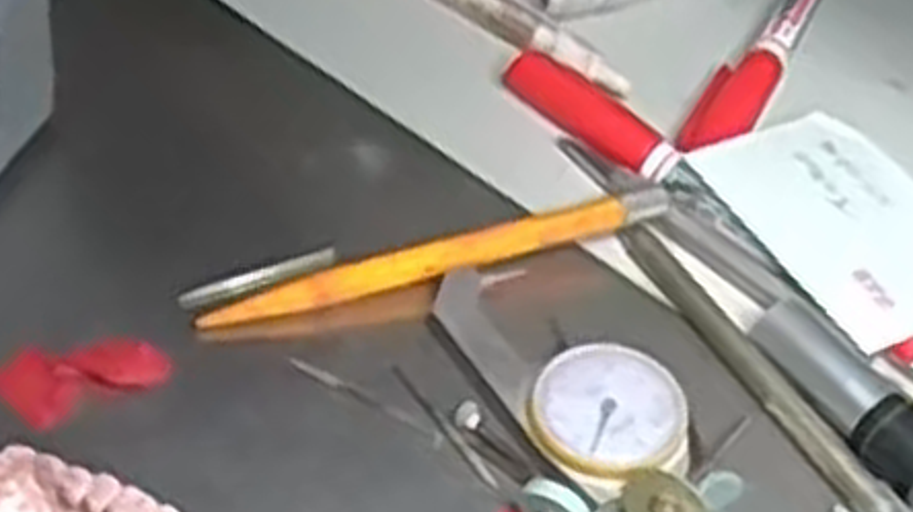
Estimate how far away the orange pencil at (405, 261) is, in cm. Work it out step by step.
Opposite edges: (195, 320), (667, 202)
Real span across the line of sight ≈ 12.7 cm
Apparent span = √((667 − 195)² + (320 − 202)²) = 487 px
Focal length ≈ 1520 px
Distance from the camera = focal length × real span / apparent span = 1520 × 12.7 / 487 = 39.6 cm
